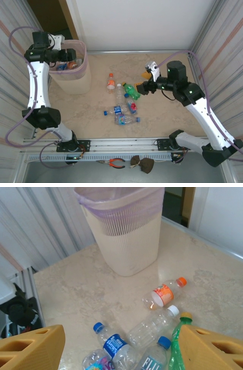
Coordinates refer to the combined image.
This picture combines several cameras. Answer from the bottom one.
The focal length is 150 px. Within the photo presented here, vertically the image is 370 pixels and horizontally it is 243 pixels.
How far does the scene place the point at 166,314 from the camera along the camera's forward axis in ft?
1.379

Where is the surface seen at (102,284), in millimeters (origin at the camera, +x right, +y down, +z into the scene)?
(-69, 28, 587)

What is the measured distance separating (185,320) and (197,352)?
0.366 meters

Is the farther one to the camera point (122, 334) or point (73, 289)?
point (73, 289)

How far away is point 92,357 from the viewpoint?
0.370m

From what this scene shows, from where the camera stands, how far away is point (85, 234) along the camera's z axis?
31.60 inches

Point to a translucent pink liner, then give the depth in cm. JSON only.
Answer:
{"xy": [114, 211], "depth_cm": 37.2}

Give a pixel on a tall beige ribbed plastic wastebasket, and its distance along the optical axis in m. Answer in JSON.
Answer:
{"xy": [127, 248], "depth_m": 0.479}

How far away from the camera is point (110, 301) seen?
530 millimetres

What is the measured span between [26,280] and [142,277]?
53.6cm

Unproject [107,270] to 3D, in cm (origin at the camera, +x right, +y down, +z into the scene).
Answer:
(-5.5, -2.9, 63.3)

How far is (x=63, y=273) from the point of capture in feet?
2.212

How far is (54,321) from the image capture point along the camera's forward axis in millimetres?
518

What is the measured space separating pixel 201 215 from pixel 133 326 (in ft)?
2.021

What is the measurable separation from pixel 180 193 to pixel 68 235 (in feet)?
7.977

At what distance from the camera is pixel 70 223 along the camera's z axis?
2.388 feet

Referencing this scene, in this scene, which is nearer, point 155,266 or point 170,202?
point 155,266

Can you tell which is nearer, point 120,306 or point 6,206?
point 120,306

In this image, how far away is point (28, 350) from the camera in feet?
0.204
